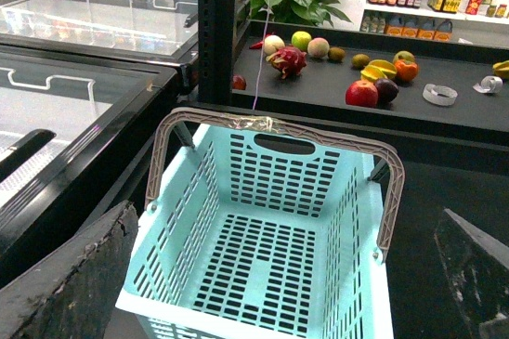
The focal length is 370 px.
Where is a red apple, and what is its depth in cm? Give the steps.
Location: (361, 93)
Edges: (347, 91), (377, 95)
Size in pixels = √((377 − 347)² + (95 − 91)²) = 30 px
Real size ≈ 9.1 cm
Depth = focal length × real size / size in pixels = 370 × 9.1 / 30 = 112.2 cm
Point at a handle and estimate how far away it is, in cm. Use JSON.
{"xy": [24, 149], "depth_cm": 58.5}
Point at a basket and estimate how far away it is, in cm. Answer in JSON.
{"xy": [258, 263], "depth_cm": 63.6}
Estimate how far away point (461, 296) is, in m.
0.09
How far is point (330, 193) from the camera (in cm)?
67.8
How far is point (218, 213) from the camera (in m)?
0.72
